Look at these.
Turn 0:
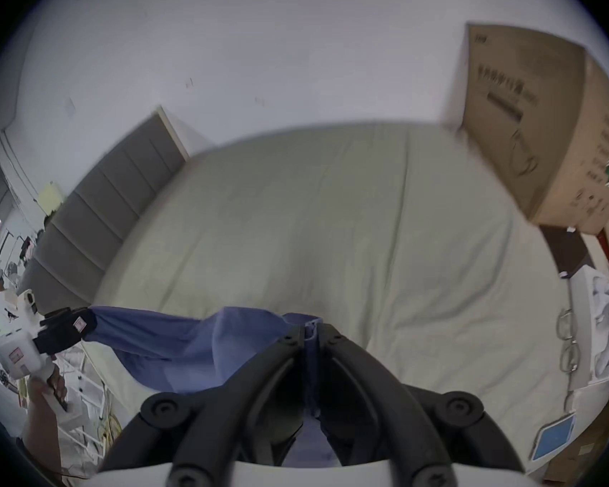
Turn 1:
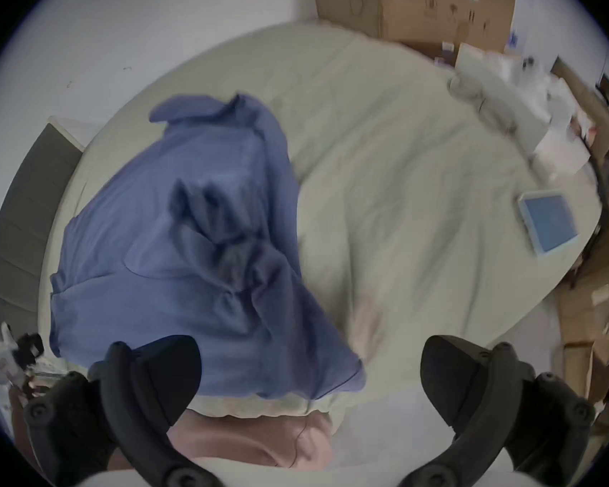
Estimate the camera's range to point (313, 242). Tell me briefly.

Depth: 176 mm.

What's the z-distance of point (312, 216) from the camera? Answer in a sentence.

I'd estimate 184 mm.

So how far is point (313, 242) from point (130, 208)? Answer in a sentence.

It comes to 313 mm.

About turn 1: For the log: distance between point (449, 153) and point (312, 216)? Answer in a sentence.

They're about 183 mm apart.

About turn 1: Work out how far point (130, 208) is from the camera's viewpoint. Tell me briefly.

Approximately 254 mm.

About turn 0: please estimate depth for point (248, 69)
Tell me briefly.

633 mm from the camera.

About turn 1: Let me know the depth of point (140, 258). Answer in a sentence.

It's 227 mm away.

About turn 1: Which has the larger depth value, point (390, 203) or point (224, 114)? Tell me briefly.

Farther: point (224, 114)

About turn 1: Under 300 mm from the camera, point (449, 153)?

Yes.

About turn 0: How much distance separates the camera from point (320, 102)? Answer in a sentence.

Point (320, 102) sits about 722 mm away.

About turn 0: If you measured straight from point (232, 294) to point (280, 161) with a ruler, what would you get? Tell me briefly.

Somewhere around 459 mm.

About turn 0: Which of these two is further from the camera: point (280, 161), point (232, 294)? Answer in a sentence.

Point (280, 161) is the more distant one.

